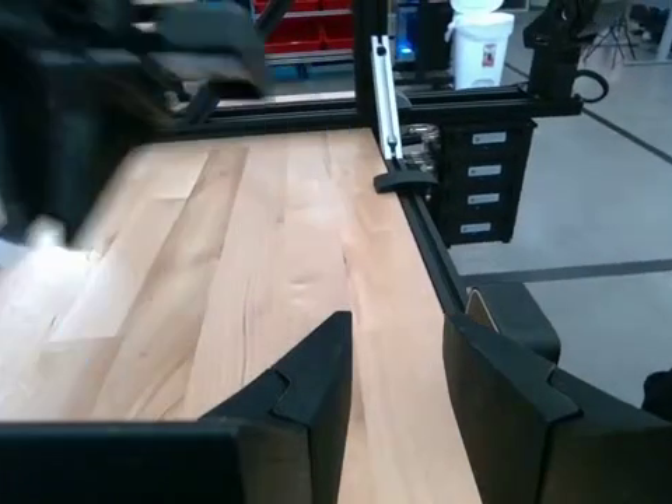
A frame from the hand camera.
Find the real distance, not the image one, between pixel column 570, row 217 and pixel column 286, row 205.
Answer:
1862 millimetres
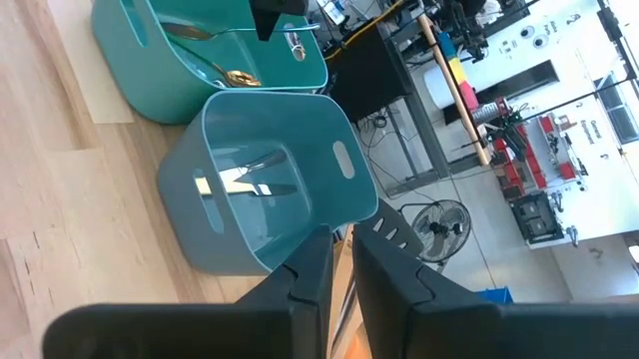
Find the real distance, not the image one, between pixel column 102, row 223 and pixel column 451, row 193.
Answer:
3784 millimetres
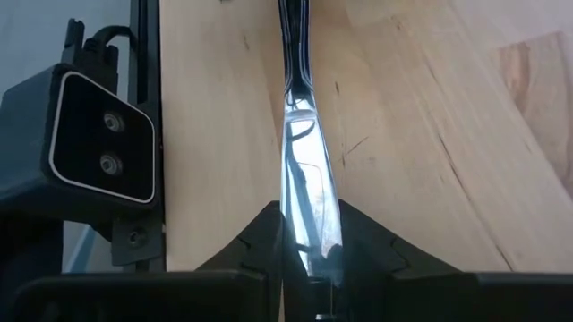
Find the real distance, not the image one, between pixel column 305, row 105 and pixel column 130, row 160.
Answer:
75 millimetres
